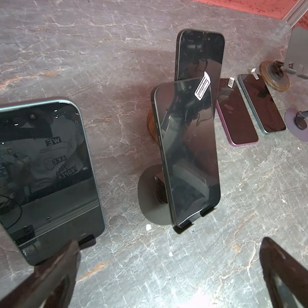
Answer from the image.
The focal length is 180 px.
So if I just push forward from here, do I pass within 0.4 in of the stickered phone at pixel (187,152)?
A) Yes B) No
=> B
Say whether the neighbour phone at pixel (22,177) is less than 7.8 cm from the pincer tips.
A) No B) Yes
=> A
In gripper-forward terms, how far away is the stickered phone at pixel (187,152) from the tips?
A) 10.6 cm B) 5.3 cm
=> A
